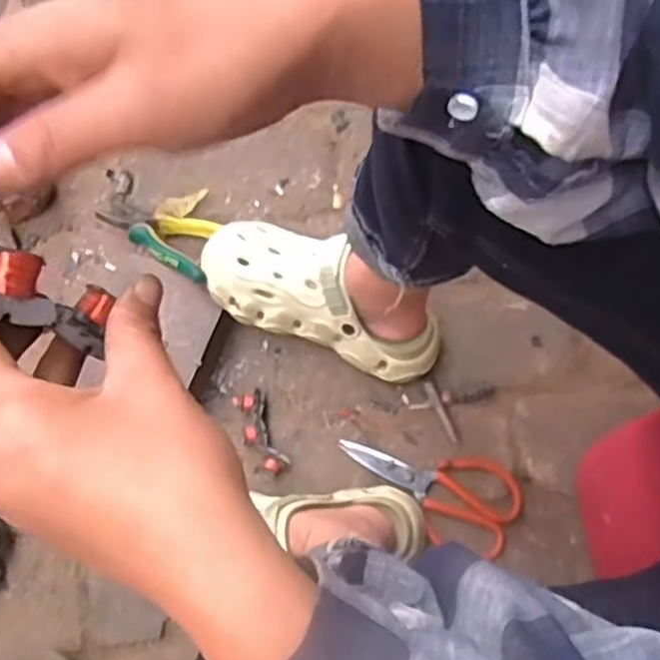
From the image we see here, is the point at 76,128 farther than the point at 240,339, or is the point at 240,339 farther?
the point at 240,339

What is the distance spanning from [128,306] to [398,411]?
1.873ft

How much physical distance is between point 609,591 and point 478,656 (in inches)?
7.90

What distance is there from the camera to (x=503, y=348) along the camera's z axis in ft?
2.693

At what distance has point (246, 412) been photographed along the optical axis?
0.799 meters

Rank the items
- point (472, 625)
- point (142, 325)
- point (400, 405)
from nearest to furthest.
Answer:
point (142, 325), point (472, 625), point (400, 405)

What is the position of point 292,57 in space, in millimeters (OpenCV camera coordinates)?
(-12, -89, 256)

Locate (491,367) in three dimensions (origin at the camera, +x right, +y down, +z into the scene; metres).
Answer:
(0.178, 0.043, 0.821)

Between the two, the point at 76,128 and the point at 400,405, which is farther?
the point at 400,405

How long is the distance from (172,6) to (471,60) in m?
0.108

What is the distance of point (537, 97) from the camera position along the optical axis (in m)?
0.282

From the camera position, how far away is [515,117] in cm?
29.0

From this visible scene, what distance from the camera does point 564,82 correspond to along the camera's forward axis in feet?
0.924

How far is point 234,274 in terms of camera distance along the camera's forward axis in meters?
0.758

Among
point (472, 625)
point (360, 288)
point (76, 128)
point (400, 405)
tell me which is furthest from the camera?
point (400, 405)

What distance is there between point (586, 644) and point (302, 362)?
0.545 m

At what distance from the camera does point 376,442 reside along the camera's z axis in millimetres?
814

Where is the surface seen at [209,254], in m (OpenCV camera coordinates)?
(-0.122, -0.075, 0.764)

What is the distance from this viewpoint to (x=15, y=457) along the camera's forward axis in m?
0.222

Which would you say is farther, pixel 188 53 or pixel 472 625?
pixel 472 625

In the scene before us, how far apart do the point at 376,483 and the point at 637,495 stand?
27.0 centimetres

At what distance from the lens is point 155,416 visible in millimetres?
239

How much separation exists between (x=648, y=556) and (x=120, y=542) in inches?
19.67
